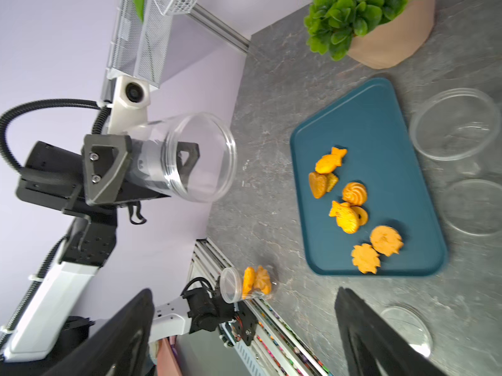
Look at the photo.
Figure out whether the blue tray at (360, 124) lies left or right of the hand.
right
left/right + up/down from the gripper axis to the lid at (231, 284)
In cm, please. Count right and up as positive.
(-2.9, -28.0)
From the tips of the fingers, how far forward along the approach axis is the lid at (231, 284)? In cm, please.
23.9
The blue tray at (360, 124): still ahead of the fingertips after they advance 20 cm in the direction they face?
yes
